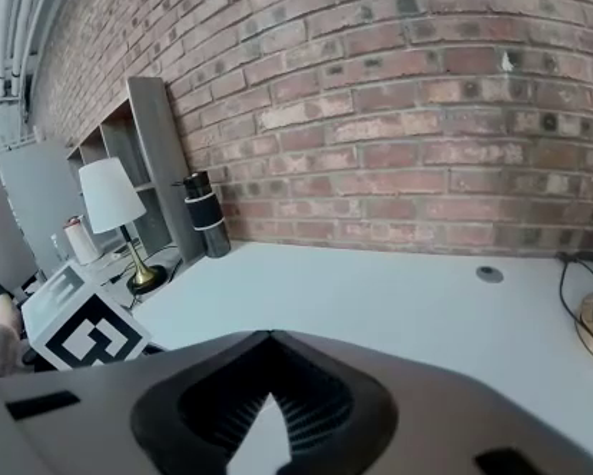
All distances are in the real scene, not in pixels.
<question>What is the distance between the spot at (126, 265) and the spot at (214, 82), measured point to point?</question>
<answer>0.722 m</answer>
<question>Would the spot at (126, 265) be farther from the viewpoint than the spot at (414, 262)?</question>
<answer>Yep</answer>
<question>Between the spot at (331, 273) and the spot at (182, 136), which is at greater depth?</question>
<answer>The spot at (182, 136)</answer>
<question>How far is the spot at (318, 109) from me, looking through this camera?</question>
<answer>0.424 m</answer>
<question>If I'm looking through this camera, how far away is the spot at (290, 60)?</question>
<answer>0.388 m</answer>
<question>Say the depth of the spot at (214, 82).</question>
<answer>0.470 m</answer>
